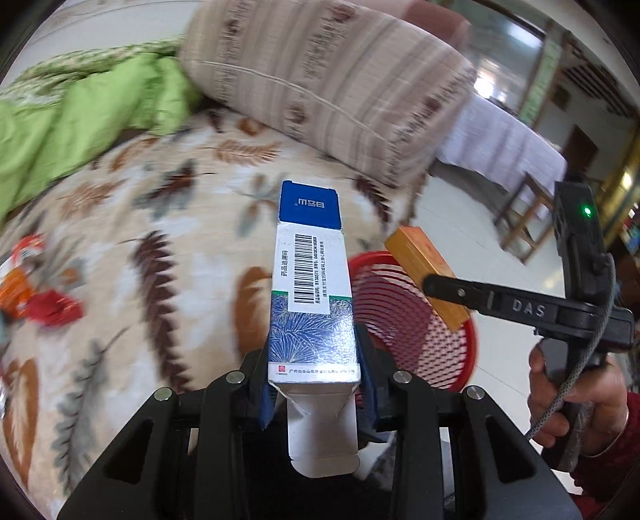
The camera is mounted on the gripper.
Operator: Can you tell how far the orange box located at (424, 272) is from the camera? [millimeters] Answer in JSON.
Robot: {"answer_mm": 191}
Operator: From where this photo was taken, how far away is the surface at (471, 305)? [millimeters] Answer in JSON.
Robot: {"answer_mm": 143}
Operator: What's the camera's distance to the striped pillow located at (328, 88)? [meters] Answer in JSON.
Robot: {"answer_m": 0.38}
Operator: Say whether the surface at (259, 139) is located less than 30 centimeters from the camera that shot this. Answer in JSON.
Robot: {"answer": false}
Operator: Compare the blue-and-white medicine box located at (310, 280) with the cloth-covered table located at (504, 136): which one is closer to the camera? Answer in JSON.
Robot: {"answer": "blue-and-white medicine box"}
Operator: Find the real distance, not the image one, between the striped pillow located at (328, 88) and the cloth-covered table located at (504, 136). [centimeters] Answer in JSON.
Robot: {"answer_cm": 157}
